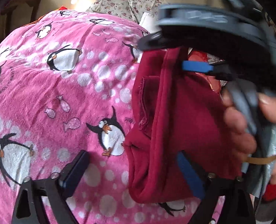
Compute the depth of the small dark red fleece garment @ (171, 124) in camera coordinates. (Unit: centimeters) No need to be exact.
11 centimeters
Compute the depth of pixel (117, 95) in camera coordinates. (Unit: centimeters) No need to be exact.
14 centimeters
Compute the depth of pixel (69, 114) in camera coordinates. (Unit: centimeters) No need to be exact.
10 centimeters
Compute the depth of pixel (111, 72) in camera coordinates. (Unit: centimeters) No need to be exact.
14 centimeters
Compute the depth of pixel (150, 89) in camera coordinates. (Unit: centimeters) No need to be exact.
13 centimeters
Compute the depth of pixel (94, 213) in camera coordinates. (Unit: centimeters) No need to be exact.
7 centimeters
